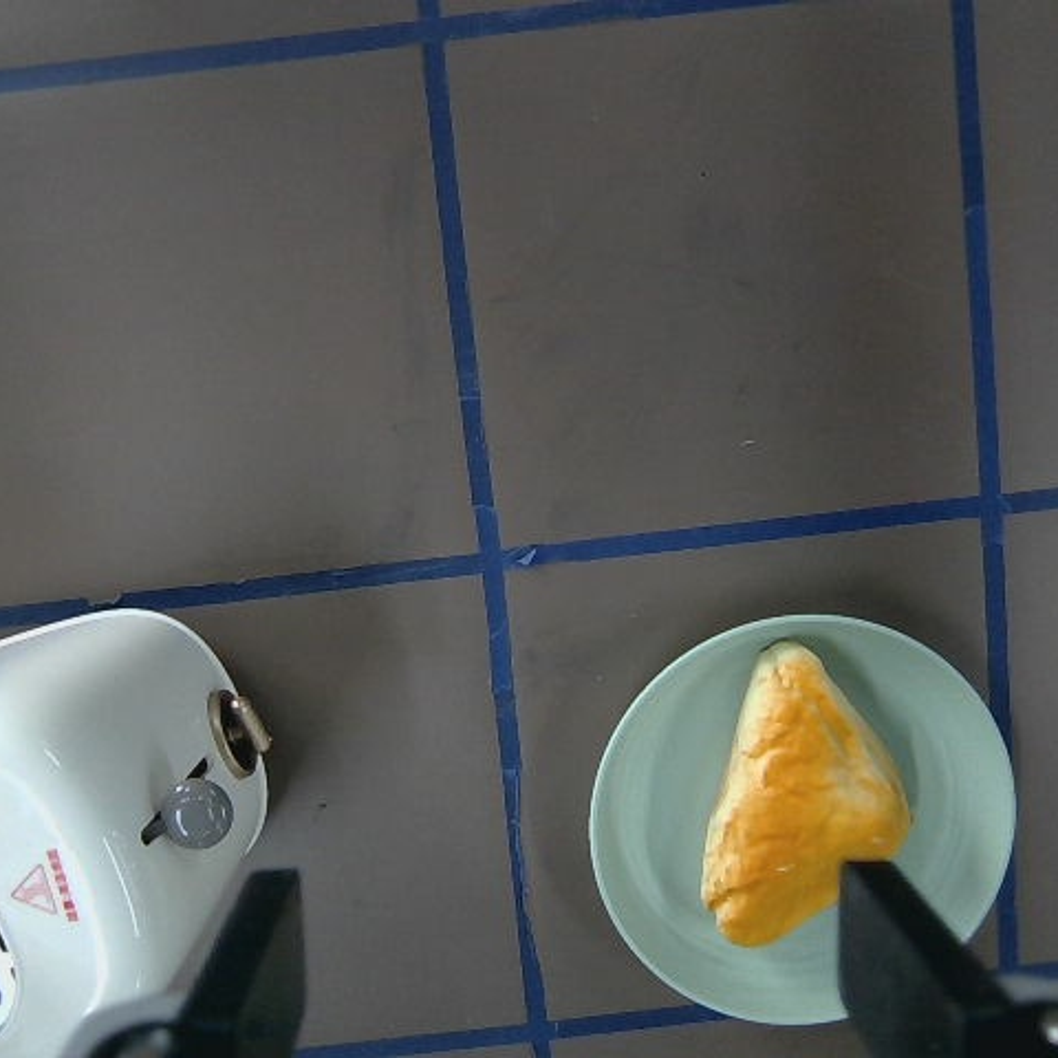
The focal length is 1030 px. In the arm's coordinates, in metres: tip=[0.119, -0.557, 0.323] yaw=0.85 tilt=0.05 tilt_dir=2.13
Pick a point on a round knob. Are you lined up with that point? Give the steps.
Round knob: at (199, 814)
Where the gripper would land: (507, 609)
Error right in the image ≈ -0.109 m
Error up in the image ≈ -0.048 m
Image right, in the arm's axes = (cos(yaw), sin(yaw)) = (cos(0.85), sin(0.85)) = (0.660, 0.751)
Image up, in the arm's axes = (-sin(yaw), cos(yaw)) = (-0.751, 0.660)
Move = error right × image right + error up × image up = -0.109 × (0.660, 0.751) + (-0.048) × (-0.751, 0.660) = (-0.036, -0.114) m
Goal = tip + move = (0.119, -0.557) + (-0.036, -0.114) = (0.083, -0.671) m
Distance to move = √((-0.036)² + (-0.114)²) = 0.120 m
Lined up (within 0.02 m)? 0.120 ≥ 0.02, so no
